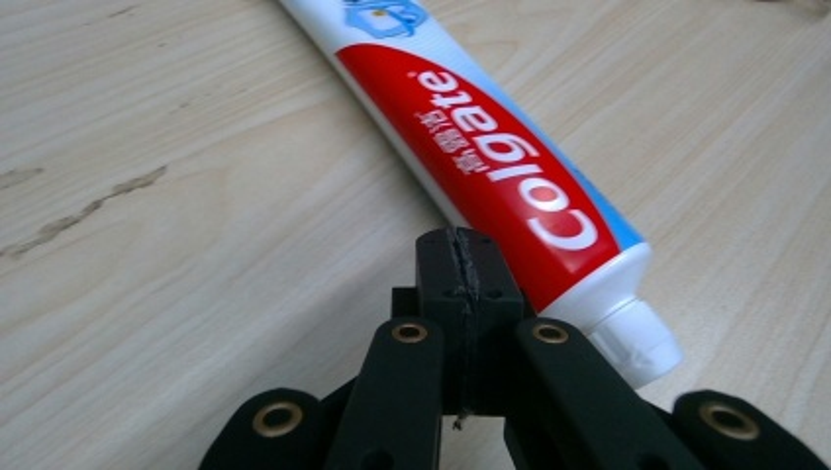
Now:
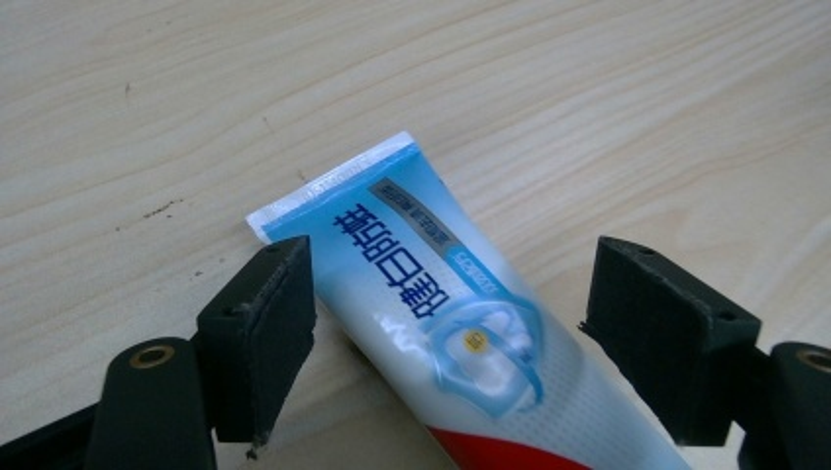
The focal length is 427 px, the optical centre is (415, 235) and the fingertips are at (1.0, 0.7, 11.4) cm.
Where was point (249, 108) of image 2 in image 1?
out of view
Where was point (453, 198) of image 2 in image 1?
out of view
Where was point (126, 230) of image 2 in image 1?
[95, 24]
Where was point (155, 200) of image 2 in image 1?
[116, 6]
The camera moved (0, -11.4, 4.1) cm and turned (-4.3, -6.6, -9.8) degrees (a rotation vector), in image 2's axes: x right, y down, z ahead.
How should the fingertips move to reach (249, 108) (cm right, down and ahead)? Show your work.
Same point in image 1: out of view, so can't triangulate
Depth by eye ≈ 15.3 cm
Right of the camera = (x − centre x) × depth / focal length = (249 − 415) × 15.3 / 427 = -5.9 cm
Down from the camera = (y − centre y) × depth / focal length = (108 − 235) × 15.3 / 427 = -4.6 cm
From the fingertips = (right, down, depth) − fingertips = (-5.9, -4.6, 15.3) − (1.0, 0.7, 11.4) = (-6.9, -5.3, 3.9) cm
Between the fingers? no
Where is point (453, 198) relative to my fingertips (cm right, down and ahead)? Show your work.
Same point in image 1: out of view, so can't triangulate
Depth by eye ≈ 13.1 cm
Right of the camera = (x − centre x) × depth / focal length = (453 − 415) × 13.1 / 427 = 1.2 cm
Down from the camera = (y − centre y) × depth / focal length = (198 − 235) × 13.1 / 427 = -1.1 cm
From the fingertips = (right, down, depth) − fingertips = (1.2, -1.1, 13.1) − (1.0, 0.7, 11.4) = (0.2, -1.8, 1.7) cm
Between the fingers? no
